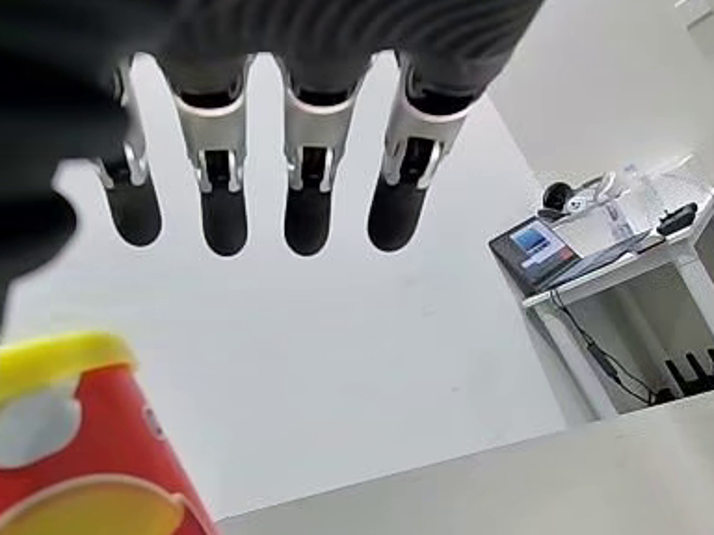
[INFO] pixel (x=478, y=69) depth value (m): 0.10
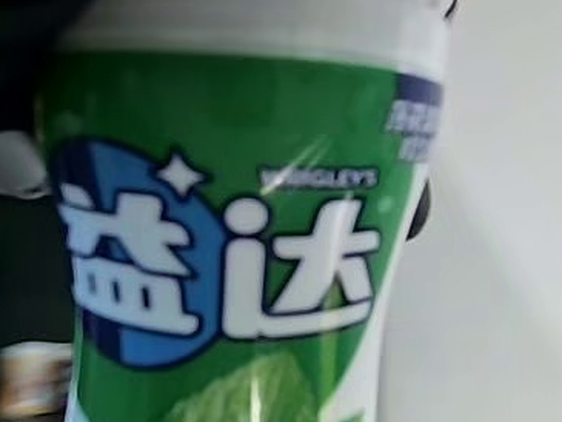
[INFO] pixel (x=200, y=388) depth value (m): 0.07
